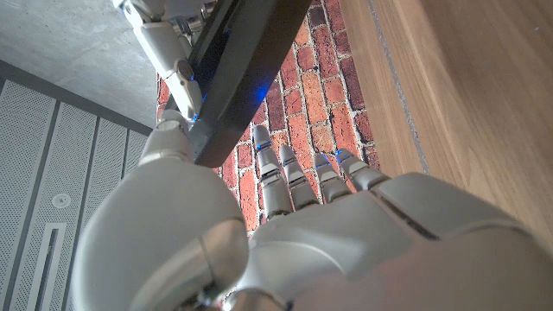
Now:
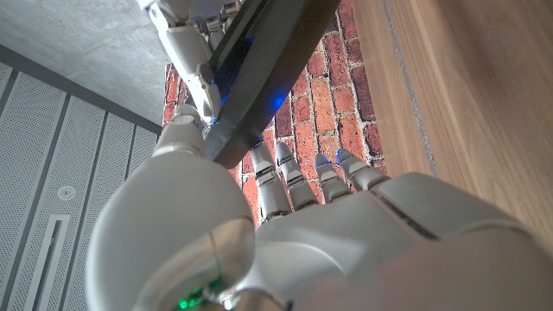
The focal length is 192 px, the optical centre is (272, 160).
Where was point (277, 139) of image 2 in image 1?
[272, 133]
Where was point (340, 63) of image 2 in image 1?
[328, 55]
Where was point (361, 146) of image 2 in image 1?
[353, 134]
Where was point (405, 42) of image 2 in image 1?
[387, 28]
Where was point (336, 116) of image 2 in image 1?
[327, 106]
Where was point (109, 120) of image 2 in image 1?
[101, 125]
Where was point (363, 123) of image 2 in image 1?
[353, 112]
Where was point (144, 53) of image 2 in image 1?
[134, 56]
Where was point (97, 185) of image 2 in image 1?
[92, 191]
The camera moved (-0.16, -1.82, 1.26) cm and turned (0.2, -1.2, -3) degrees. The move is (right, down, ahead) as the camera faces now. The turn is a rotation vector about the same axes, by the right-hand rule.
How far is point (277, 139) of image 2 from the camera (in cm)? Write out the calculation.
Match in image 1: (272, 133)
Lens distortion: small
Without the rotation = (272, 133) rotated by (-0.2, 1.2, 3) degrees = (277, 134)
Parallax in y = 134 - 139 = -5 px, too small to triangulate
Estimated depth ≈ 66.2 cm
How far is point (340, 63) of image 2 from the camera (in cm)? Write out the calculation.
Match in image 1: (328, 55)
Lens distortion: small, but non-square pixels can throw off triangulation
Estimated depth ≈ 66.0 cm
